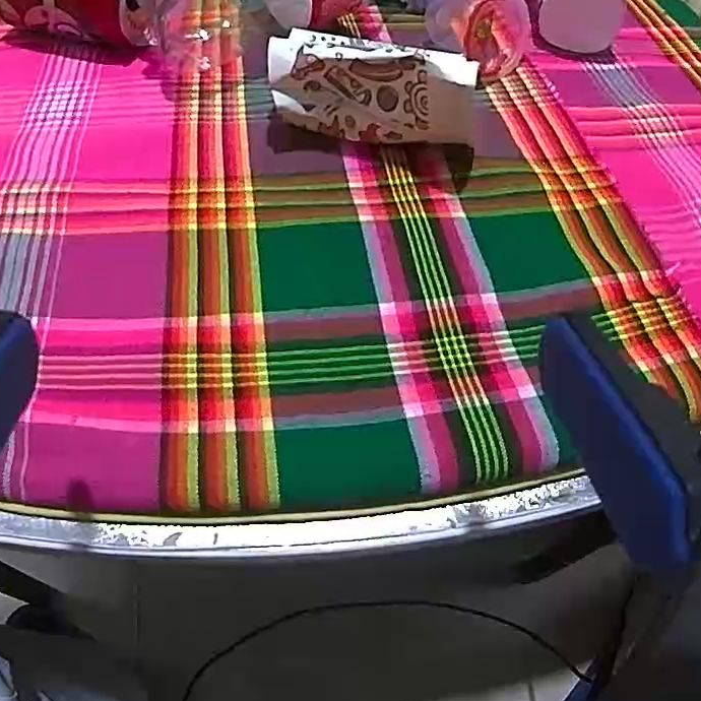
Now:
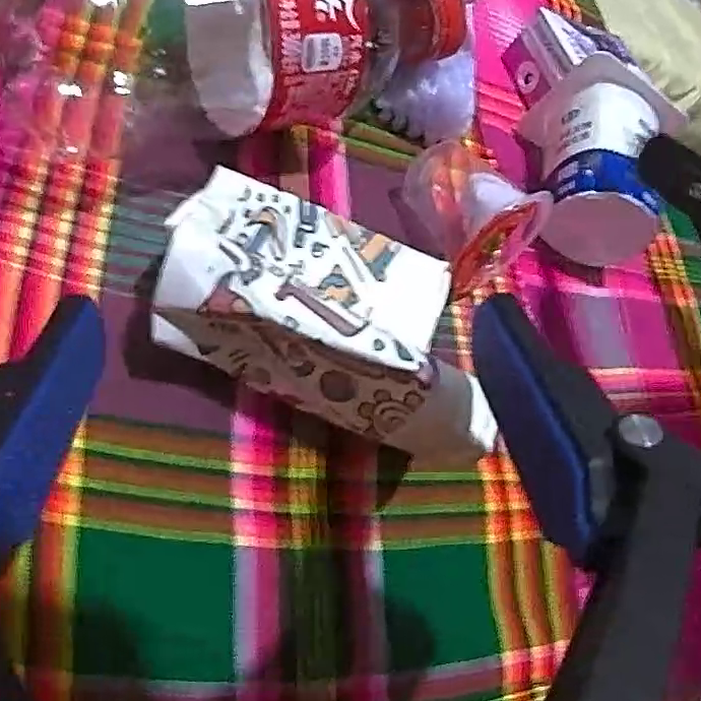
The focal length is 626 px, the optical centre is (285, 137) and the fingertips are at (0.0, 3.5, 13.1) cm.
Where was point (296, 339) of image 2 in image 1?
[349, 71]
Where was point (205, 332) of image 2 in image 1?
[304, 94]
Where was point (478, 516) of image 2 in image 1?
[537, 192]
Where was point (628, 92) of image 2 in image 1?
out of view
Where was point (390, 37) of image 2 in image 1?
out of view
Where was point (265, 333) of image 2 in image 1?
[333, 78]
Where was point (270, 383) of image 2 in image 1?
[356, 126]
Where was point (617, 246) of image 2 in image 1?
[603, 26]
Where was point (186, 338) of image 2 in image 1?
[294, 102]
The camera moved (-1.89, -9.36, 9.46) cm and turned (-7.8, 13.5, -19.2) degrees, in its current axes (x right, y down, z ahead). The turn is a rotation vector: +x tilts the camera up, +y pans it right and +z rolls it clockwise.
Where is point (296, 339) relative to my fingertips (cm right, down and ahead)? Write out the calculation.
In image 1: (349, 71)
Lens distortion: small
With the camera's turn undone = (349, 71) rotated by (7.8, -13.5, 19.2) degrees = (236, -15)
Disparity in y = -15 − 339 = -354 px
Pixels from centre = -15 − 137 = -152 px
Depth = (focal length × move down − pixels from centre × move ahead) / disparity = (626 × (-9.36) − (-152) × 9.46) / (-354) = (-5859.36 − (-1437.92)) / (-354) = -4421.44 / (-354) = 12.5 cm
Right of the camera ≈ 0.2 cm
Down from the camera ≈ 4.2 cm
From the fingertips = (right, down, depth) − fingertips = (0.2, 4.2, 12.5) − (0.0, 3.5, 13.1) = (0.2, 0.7, -0.6) cm
Would closing now pinch that exact spot? yes
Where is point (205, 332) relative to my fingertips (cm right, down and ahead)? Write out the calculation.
In image 1: (304, 94)
Lens distortion: small
With the camera's turn undone = (304, 94) rotated by (7.8, -13.5, 19.2) degrees = (185, -9)
Disparity in y = -9 − 332 = -341 px
Pixels from centre = -9 − 137 = -146 px
Depth = (focal length × move down − pixels from centre × move ahead) / disparity = (626 × (-9.36) − (-146) × 9.46) / (-341) = (-5859.36 − (-1381.16)) / (-341) = -4478.2 / (-341) = 13.1 cm
Right of the camera ≈ -1.7 cm
Down from the camera ≈ 4.3 cm
From the fingertips = (right, down, depth) − fingertips = (-1.7, 4.3, 13.1) − (0.0, 3.5, 13.1) = (-1.7, 0.8, 0.0) cm
Would closing now pinch that exact spot? yes
